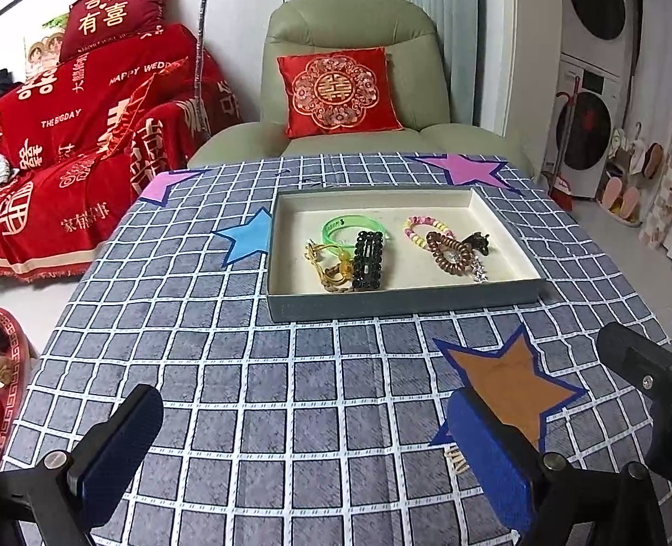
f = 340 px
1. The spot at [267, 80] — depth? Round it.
124 centimetres
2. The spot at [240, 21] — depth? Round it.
140 centimetres
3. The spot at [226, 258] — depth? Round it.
40 centimetres
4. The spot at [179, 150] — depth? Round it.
95 centimetres
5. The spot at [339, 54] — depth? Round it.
111 centimetres
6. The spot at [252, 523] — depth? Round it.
18 centimetres
